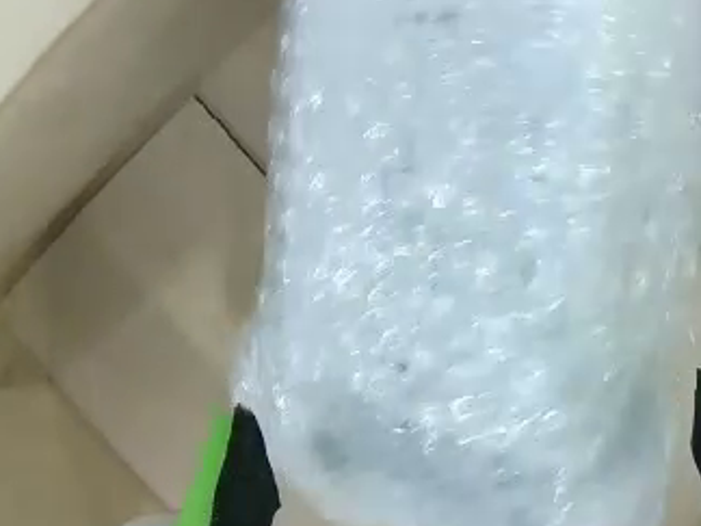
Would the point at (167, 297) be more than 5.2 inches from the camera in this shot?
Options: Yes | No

Yes

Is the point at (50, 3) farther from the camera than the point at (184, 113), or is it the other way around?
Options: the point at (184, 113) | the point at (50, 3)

the point at (184, 113)

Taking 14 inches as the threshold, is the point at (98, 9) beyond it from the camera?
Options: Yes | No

No

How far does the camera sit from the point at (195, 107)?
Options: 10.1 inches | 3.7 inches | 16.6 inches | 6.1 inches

10.1 inches

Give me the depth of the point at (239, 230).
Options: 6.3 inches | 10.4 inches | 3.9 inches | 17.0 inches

10.4 inches

